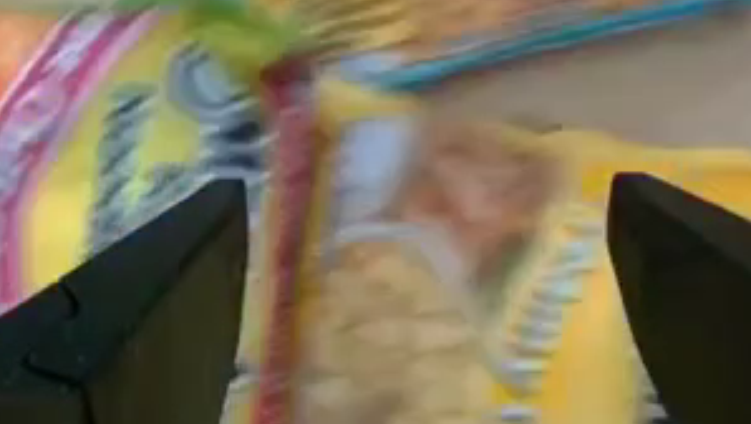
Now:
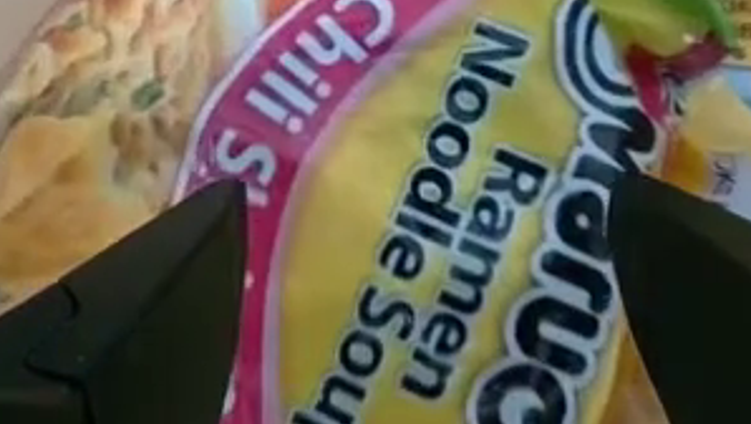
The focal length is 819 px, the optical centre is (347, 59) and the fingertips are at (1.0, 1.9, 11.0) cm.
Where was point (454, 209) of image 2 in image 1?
[122, 222]
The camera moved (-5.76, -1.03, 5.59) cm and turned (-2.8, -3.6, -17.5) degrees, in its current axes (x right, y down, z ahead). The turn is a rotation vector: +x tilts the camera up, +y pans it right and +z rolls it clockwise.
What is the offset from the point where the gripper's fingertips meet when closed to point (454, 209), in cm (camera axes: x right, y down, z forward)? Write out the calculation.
Same point in image 1: (122, 222)
Lens distortion: small
With the camera's turn undone = (122, 222) rotated by (2.8, 3.6, 17.5) degrees = (145, 114)
Shift in x = 145 - 454 = -309 px
Pixels from centre = 145 - 347 = -202 px
Depth = (focal length × move right - pixels from centre × move ahead) / shift = (819 × (-5.76) - (-202) × 5.59) / (-309) = (-4717.44 - (-1129.18)) / (-309) = -3588.26 / (-309) = 11.6 cm
Right of the camera = (x - centre x) × depth / focal length = (454 - 347) × 11.6 / 819 = 1.5 cm
Down from the camera = (y - centre y) × depth / focal length = (209 - 59) × 11.6 / 819 = 2.1 cm
Offset = (right, down, depth) - fingertips = (1.5, 2.1, 11.6) - (1.0, 1.9, 11.0) = (0.5, 0.2, 0.6) cm
If I closed now, would that point be between the fingertips? maybe
